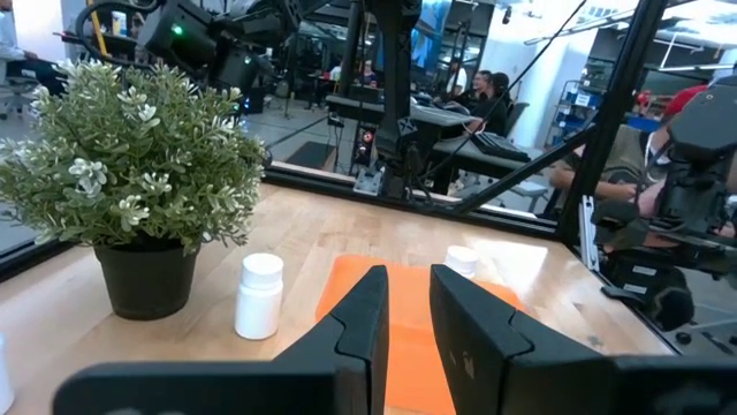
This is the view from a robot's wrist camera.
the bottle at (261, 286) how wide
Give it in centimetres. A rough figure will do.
4 centimetres, roughly.

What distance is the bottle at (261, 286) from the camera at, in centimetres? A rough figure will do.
Depth: 31 centimetres.

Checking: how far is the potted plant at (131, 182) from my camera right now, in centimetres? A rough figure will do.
25 centimetres, roughly.

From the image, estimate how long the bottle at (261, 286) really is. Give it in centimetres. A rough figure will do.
Roughly 8 centimetres at its longest.

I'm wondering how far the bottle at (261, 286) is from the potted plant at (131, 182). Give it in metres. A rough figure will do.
Around 0.13 metres.

